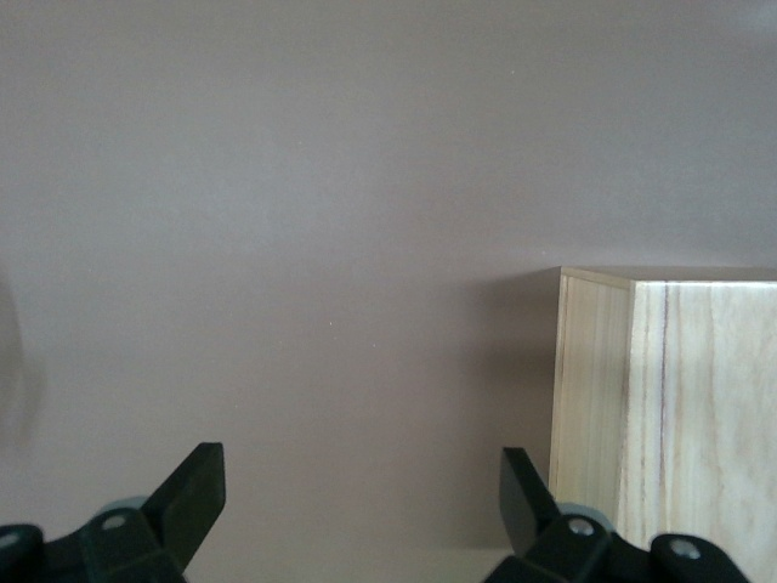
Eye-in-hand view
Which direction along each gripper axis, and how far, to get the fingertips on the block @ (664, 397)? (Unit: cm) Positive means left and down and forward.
-26.0, 5.4, 26.2
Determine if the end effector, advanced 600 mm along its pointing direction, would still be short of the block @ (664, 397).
No.
